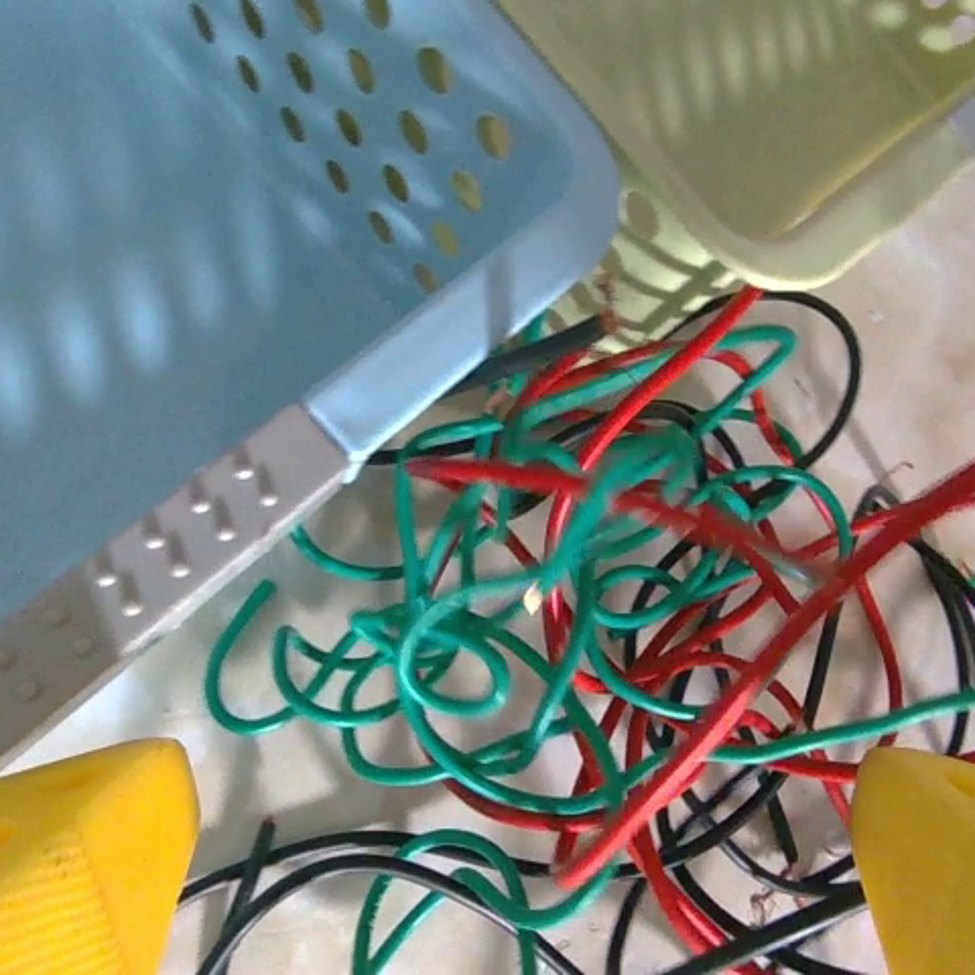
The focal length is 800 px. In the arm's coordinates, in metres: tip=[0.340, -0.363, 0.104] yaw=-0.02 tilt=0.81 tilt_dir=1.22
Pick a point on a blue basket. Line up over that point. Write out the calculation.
Blue basket: pixel (175, 222)
Spot straight below the gripper: (397, 767)
Offset right in the image ≈ -0.057 m
Offset up in the image ≈ 0.118 m
Image right, in the arm's axes = (cos(yaw), sin(yaw)) = (cos(-0.02), sin(-0.02)) = (1.000, -0.020)
Image up, in the arm's axes = (-sin(yaw), cos(yaw)) = (0.020, 1.000)
Move = offset right × image right + offset up × image up = -0.057 × (1.000, -0.020) + 0.118 × (0.020, 1.000) = (-0.055, 0.119) m
Goal = tip + move = (0.340, -0.363) + (-0.055, 0.119) = (0.285, -0.244) m
Length of the move = √((-0.055)² + 0.119²) = 0.131 m
Lined up already (within 0.02 m)? 0.131 ≥ 0.02, so no
